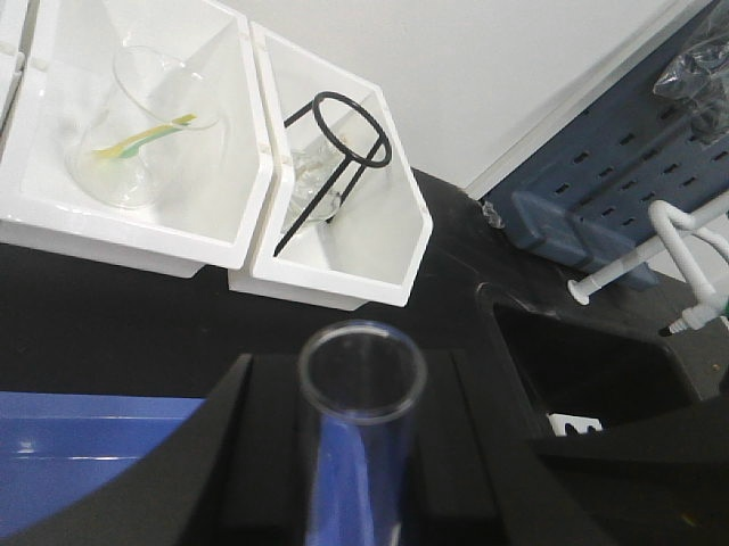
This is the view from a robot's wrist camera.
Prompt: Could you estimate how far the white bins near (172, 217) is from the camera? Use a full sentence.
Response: The white bins near (172, 217) lies at roughly 43.4 centimetres from the camera.

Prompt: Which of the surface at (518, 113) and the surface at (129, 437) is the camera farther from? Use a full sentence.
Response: Of the surface at (518, 113) and the surface at (129, 437), the more remote from the camera is the surface at (518, 113).

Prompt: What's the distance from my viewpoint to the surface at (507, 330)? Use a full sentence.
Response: From the lens, the surface at (507, 330) is about 69.4 centimetres away.

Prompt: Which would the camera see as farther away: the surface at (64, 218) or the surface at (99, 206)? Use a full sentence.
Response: Checking the surface at (64, 218) against the surface at (99, 206), the farther from the camera turns out to be the surface at (99, 206).

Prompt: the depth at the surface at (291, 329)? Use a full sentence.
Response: The surface at (291, 329) sits 47.0 centimetres from the camera.

